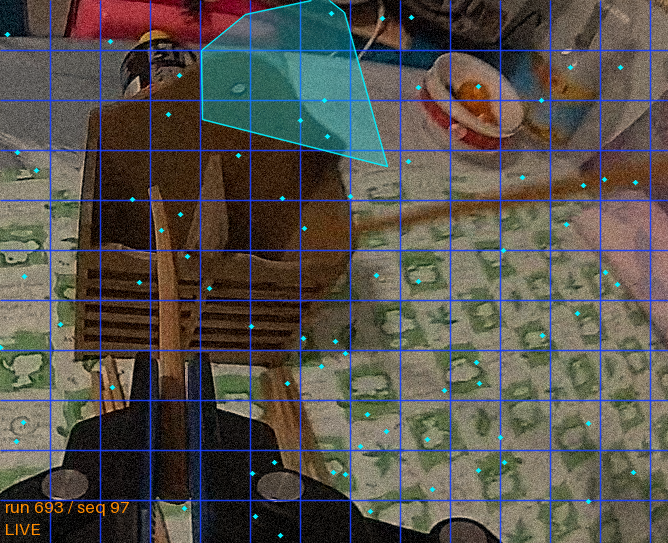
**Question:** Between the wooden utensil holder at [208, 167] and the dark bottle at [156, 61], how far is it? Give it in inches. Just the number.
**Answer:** 8.0

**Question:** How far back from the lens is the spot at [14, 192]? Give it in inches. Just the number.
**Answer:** 15.6

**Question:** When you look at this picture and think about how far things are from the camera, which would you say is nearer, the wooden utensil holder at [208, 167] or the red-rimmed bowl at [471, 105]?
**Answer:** wooden utensil holder

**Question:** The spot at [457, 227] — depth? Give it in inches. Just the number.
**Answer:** 21.8

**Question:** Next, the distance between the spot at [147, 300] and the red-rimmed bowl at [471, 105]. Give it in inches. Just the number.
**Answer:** 18.4

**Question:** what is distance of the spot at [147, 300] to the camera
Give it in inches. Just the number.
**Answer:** 12.1

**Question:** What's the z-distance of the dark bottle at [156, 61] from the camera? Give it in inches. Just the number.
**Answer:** 17.8

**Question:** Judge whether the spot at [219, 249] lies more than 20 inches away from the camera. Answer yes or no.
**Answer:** No

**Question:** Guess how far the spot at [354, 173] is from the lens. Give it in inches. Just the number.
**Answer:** 21.7

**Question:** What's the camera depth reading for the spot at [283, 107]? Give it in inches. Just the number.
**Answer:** 11.6

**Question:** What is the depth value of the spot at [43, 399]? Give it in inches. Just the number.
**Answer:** 12.5

